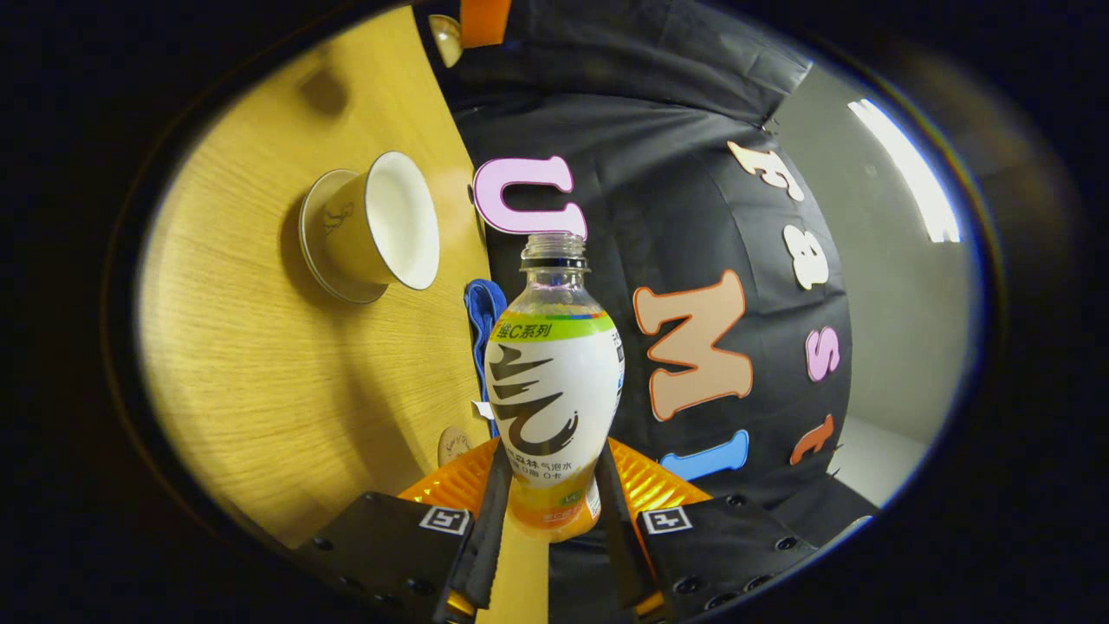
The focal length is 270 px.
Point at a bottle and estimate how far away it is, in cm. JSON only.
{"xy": [556, 347], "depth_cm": 8.9}
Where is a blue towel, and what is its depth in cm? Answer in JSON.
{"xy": [487, 304], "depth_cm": 44.3}
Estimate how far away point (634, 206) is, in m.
0.653
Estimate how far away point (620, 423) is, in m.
0.615
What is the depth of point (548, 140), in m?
0.592
